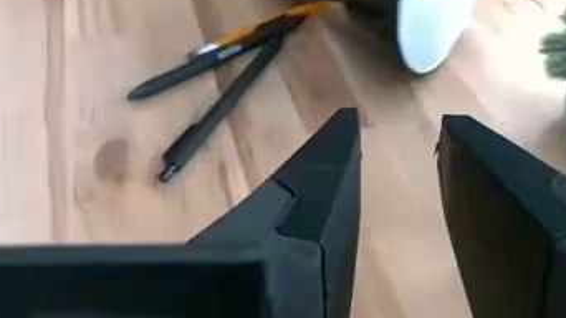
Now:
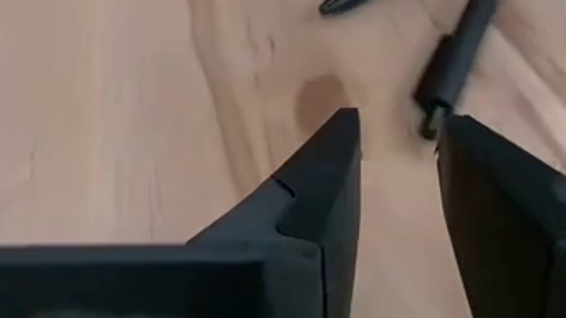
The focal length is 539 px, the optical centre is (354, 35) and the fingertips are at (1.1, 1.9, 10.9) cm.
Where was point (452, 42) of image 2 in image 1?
[196, 127]
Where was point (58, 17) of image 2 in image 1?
out of view
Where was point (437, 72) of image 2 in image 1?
[180, 144]
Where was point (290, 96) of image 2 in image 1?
[94, 151]
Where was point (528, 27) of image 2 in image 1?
[246, 122]
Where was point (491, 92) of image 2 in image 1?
[208, 159]
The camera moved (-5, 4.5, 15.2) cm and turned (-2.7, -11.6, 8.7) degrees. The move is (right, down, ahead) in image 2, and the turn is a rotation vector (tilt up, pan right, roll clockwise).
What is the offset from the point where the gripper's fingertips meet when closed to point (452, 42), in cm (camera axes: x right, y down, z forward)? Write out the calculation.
Same point in image 1: (196, 127)
Lens distortion: small
Corrected for the turn = (196, 127) rotated by (2.7, 11.6, -8.7) degrees = (323, 112)
Disparity in x = 323 - 452 = -129 px
Pixels from centre = 323 - 354 = -31 px
Depth = (focal length × move right - pixels from centre × move ahead) / disparity = (539 × (-5) - (-31) × 15.2) / (-129) = (-2695 - (-471.2)) / (-129) = -2223.8 / (-129) = 17.2 cm
Right of the camera = (x - centre x) × depth / focal length = (452 - 354) × 17.2 / 539 = 3.1 cm
Down from the camera = (y - centre y) × depth / focal length = (42 - 35) × 17.2 / 539 = 0.2 cm
Offset = (right, down, depth) - fingertips = (3.1, 0.2, 17.2) - (1.1, 1.9, 10.9) = (2.0, -1.7, 6.3) cm
Between the fingers? no
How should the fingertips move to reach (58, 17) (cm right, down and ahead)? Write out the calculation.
Same point in image 1: out of view, so can't triangulate
Estimated depth ≈ 20.1 cm
Right of the camera = (x - centre x) × depth / focal length = (58 - 354) × 20.1 / 539 = -11.0 cm
Down from the camera = (y - centre y) × depth / focal length = (17 - 35) × 20.1 / 539 = -0.7 cm
Offset = (right, down, depth) - fingertips = (-11.0, -0.7, 20.1) - (1.1, 1.9, 10.9) = (-12.1, -2.6, 9.2) cm
Between the fingers? no
